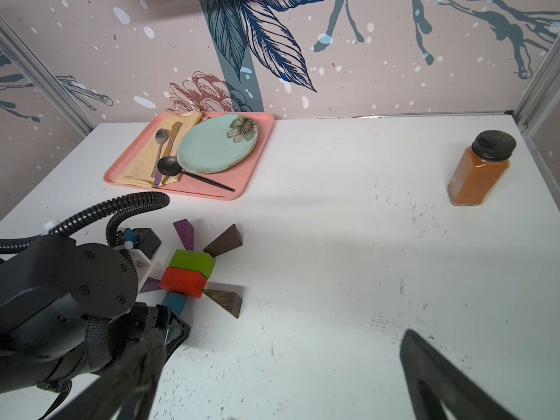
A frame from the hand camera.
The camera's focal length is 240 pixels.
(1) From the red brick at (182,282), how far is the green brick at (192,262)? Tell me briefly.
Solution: They're about 3.1 centimeters apart.
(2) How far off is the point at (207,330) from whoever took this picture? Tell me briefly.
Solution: 33.9 centimeters or so.
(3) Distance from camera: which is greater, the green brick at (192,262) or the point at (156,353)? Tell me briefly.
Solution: Looks like the green brick at (192,262).
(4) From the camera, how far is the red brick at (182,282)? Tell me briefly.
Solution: It's roughly 35.7 centimeters from the lens.
